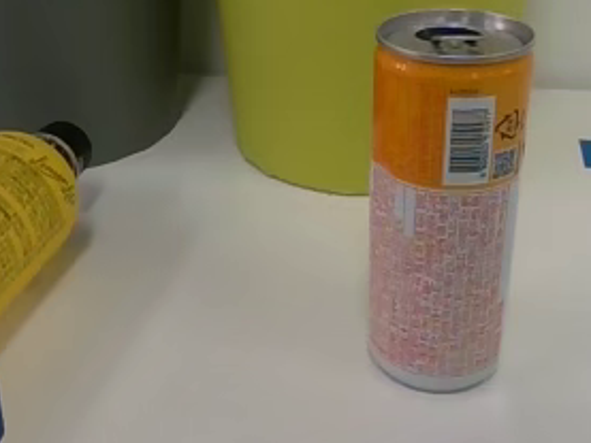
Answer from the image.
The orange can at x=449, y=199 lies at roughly 27.2 cm from the camera.
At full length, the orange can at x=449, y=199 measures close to 13.9 cm.
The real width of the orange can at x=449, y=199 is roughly 4.9 cm.
